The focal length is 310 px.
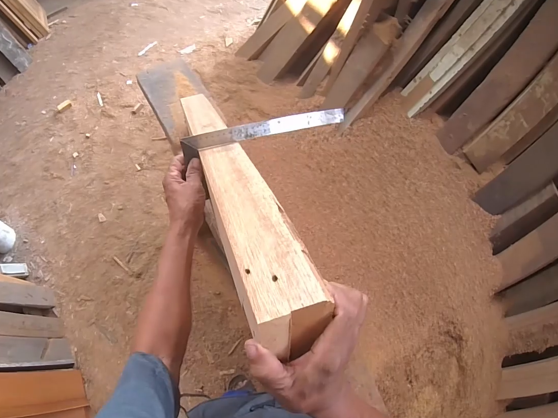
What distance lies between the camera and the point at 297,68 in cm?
158.5

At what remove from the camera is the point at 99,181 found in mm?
1584

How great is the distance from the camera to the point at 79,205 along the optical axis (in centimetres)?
152.5

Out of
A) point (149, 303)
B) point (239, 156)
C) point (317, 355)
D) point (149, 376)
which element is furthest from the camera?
point (239, 156)

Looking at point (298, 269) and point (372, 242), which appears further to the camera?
point (372, 242)

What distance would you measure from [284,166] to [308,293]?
1.327 m

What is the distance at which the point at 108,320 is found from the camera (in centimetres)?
126.0

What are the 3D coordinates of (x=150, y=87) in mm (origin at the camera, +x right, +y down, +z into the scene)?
(-414, -423, 947)

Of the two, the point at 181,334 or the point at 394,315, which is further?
the point at 394,315

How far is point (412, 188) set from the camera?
43.53 inches

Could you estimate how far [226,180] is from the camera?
42.2 cm

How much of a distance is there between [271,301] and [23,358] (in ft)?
4.024

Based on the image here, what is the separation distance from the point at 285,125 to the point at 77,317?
4.500 feet

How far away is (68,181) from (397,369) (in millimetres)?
1931

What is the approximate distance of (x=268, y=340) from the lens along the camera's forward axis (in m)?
0.255

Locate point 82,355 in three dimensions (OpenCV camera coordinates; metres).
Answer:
(-0.897, 0.701, 1.147)

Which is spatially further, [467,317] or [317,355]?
[467,317]

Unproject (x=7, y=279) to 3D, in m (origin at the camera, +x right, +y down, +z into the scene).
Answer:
(-1.216, 0.314, 0.998)

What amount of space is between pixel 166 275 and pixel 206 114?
404mm

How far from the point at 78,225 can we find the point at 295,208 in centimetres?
118.7

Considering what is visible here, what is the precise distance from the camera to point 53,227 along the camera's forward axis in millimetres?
1413

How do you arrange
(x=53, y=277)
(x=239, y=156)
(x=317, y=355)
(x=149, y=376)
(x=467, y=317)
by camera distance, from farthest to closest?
(x=53, y=277)
(x=467, y=317)
(x=239, y=156)
(x=149, y=376)
(x=317, y=355)

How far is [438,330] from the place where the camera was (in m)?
0.923
